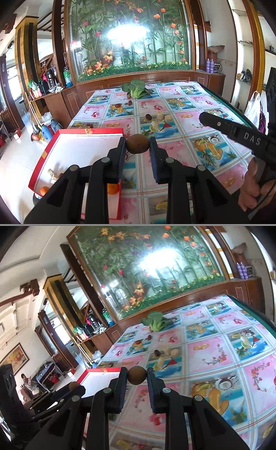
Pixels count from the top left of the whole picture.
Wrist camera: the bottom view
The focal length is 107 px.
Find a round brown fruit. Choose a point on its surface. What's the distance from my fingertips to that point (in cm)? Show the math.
Where the fingertips would meet: pixel (137, 372), depth ≈ 12.9 cm
Round brown fruit: pixel (137, 375), depth ≈ 11.2 cm
Forward = object depth − fingertip depth = 11.2 − 12.9 = -1.7 cm
Right of the fingertips ≈ 0.0 cm
Down from the fingertips ≈ -0.1 cm
Straight-line distance = √(forward² + right² + down²) = √((-1.7)² + 0.0² + (-0.1)²) = 1.7 cm
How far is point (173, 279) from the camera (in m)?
1.138
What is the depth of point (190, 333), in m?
0.379
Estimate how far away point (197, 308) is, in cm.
49.9
